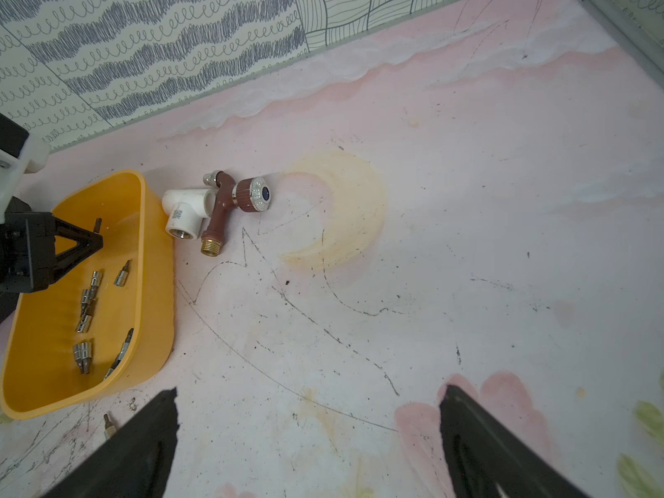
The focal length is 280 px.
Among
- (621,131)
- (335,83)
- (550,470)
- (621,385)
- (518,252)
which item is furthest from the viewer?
(335,83)

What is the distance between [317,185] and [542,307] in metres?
0.239

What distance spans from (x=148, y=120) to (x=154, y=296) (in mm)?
363

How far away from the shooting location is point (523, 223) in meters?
0.275

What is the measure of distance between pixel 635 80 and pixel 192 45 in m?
0.559

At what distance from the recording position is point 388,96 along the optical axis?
0.368 m

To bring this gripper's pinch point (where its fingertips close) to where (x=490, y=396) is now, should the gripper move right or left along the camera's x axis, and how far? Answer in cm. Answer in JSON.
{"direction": "right", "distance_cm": 12.9}

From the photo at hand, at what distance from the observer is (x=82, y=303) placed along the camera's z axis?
32.6 centimetres

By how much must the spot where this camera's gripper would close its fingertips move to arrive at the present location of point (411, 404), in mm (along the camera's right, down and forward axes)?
(72, 69, 140)

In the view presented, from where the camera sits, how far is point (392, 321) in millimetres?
263

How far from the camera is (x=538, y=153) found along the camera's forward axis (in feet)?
0.977

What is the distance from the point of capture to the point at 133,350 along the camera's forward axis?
23.0 cm

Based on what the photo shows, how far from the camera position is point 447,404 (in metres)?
0.096

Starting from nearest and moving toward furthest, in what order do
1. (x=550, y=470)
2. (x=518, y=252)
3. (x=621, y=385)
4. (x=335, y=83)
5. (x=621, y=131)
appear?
(x=550, y=470) < (x=621, y=385) < (x=518, y=252) < (x=621, y=131) < (x=335, y=83)

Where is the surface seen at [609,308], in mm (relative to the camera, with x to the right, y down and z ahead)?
(211, 43, 237)

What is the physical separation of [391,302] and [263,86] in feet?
1.218

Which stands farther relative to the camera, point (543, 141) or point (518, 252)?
point (543, 141)

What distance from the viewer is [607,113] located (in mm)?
299

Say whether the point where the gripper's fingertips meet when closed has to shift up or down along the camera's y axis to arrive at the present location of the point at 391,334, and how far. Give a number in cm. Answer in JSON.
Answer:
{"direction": "down", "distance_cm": 2.3}

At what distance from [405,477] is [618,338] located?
0.606 ft

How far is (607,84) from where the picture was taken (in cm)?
31.1

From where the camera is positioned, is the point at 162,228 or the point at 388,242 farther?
the point at 162,228

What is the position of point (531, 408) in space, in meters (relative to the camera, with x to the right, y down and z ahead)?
(0.144, 0.109, 0.222)

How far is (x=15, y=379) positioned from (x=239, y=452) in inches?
9.39

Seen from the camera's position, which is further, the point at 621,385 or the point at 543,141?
the point at 543,141

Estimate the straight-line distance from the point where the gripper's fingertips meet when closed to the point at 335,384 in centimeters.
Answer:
16.8

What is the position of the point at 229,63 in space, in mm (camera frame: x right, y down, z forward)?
(-178, -297, 457)
